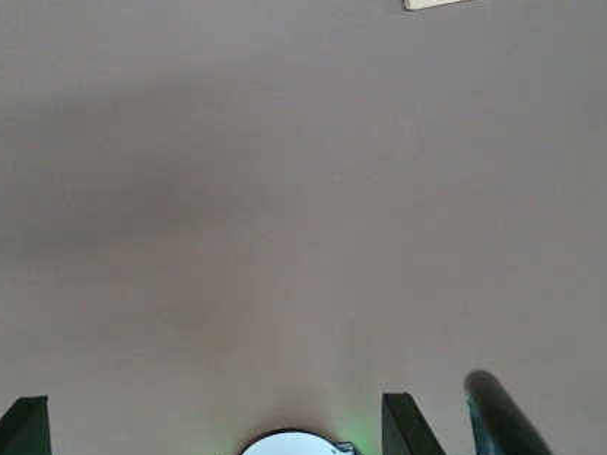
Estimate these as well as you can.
[INFO] point (82,178) depth: 57.1 cm
[INFO] point (253,48) camera depth: 54.2 cm
[INFO] farther object (point (426,22) | point (463,448)): point (463,448)
[INFO] distance between point (426,22) and point (521,223): 25.3 cm
